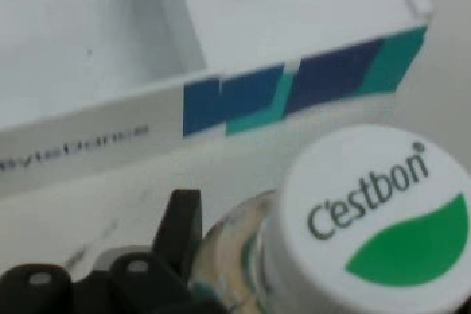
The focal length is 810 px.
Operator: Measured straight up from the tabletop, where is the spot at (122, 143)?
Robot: It's 31 millimetres up.
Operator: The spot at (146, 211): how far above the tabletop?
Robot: It's 0 millimetres up.
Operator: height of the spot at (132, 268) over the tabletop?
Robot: It's 262 millimetres up.
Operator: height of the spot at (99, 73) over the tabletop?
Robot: It's 0 millimetres up.
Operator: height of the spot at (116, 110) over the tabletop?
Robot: Its height is 72 millimetres.
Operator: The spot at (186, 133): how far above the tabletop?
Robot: Its height is 23 millimetres.
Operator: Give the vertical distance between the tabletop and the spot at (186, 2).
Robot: Its height is 76 millimetres.
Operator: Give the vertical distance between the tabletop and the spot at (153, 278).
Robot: It's 267 millimetres up.
